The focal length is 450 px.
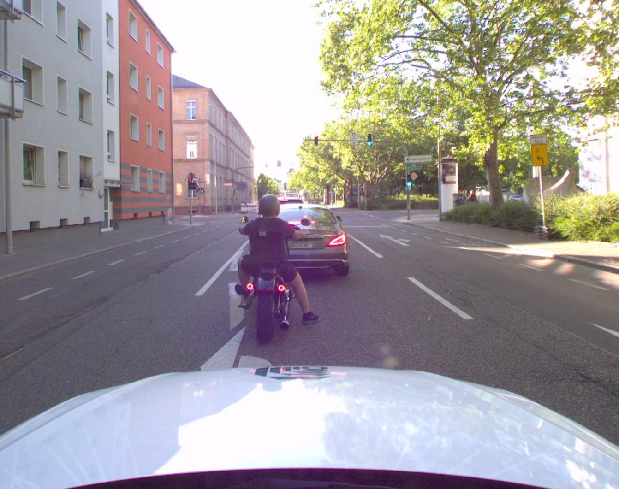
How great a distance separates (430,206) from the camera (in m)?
52.1

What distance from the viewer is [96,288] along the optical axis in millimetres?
8210

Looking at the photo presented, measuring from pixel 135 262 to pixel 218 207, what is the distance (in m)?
41.7

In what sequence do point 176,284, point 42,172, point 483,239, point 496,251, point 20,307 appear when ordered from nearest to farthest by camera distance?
point 20,307
point 176,284
point 496,251
point 42,172
point 483,239

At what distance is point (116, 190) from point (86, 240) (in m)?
5.25

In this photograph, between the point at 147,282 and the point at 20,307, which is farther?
the point at 147,282

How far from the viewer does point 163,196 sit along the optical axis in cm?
2867

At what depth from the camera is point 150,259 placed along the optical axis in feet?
39.8

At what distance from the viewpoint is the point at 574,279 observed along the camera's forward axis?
870cm

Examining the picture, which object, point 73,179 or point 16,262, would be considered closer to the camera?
point 16,262

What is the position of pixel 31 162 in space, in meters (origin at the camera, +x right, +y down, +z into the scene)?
(-9.61, -2.81, 14.64)

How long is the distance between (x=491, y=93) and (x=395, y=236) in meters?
6.65

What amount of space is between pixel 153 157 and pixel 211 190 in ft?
70.7

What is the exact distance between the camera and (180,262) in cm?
1146

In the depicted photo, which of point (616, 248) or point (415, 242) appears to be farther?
point (415, 242)

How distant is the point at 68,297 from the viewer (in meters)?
7.45

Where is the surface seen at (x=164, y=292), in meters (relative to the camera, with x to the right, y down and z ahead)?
(-2.50, 0.79, 7.63)

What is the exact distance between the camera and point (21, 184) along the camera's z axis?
13482 mm

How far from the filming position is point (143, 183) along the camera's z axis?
81.7 feet

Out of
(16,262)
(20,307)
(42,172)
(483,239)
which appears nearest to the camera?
(20,307)

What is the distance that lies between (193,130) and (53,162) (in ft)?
109

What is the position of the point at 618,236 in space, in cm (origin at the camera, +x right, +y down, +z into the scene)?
(819, -28, 1246)

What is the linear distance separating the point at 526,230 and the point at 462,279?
412 inches
